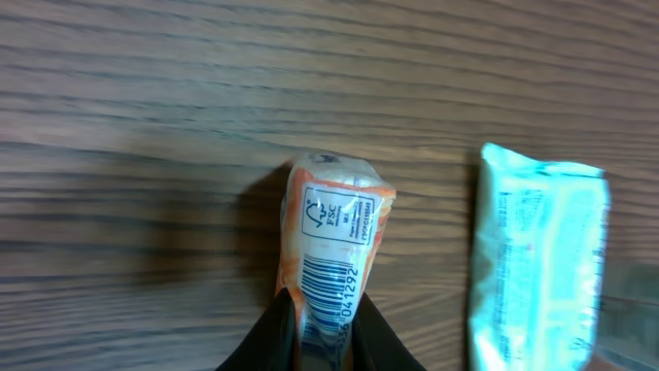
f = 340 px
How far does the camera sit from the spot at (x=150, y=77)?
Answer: The depth of the spot at (x=150, y=77) is 11.7 centimeters.
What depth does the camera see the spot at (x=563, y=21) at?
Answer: The spot at (x=563, y=21) sits 20.9 centimeters from the camera.
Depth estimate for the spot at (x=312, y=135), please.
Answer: Judging by eye, the spot at (x=312, y=135) is 14.2 centimeters from the camera.
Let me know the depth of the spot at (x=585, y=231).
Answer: The spot at (x=585, y=231) appears at a camera distance of 17.7 centimeters.
